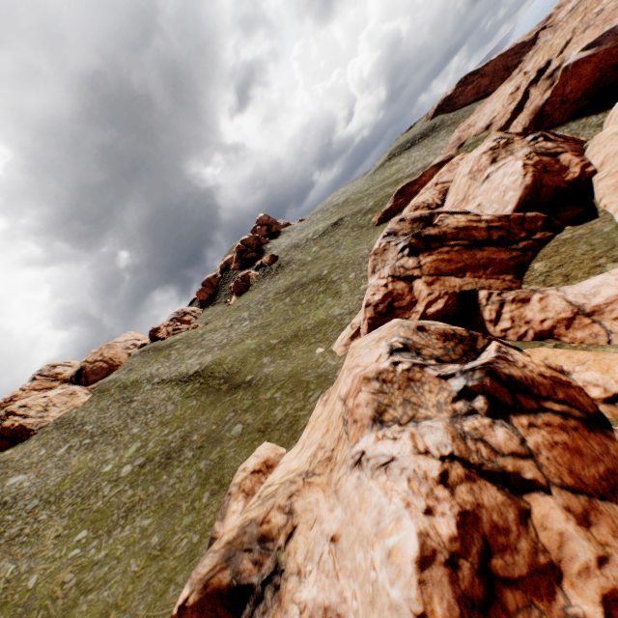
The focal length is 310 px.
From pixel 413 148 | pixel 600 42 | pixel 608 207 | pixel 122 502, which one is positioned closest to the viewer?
pixel 608 207

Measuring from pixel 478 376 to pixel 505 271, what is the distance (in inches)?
544

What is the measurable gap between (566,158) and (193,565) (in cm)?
4140

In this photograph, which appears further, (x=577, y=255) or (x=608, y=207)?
(x=608, y=207)

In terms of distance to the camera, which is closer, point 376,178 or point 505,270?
point 505,270

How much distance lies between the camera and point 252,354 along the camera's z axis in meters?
36.3

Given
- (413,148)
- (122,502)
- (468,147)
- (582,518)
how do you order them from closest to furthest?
(582,518) → (122,502) → (468,147) → (413,148)

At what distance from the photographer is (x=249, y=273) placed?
6725 centimetres

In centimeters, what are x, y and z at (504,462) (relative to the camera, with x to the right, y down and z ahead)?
(633, 495, 1000)

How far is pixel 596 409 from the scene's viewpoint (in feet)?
42.8

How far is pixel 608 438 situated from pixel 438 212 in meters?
20.9

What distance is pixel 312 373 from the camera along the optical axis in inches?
1096

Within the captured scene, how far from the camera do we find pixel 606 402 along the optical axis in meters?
13.1

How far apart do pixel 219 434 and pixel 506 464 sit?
24.1m

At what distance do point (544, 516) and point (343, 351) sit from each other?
1979 centimetres

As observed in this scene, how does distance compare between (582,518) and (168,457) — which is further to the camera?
(168,457)

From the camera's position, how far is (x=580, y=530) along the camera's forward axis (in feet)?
27.7

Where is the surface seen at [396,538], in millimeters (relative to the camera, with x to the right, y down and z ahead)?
(2424, 6361, 8570)

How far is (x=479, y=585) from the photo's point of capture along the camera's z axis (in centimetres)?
771

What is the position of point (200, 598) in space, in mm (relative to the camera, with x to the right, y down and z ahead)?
(-4823, 12840, 13719)

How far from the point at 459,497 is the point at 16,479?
1947 inches

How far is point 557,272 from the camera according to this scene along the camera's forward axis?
20.5 m

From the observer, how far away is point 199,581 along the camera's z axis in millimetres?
14148
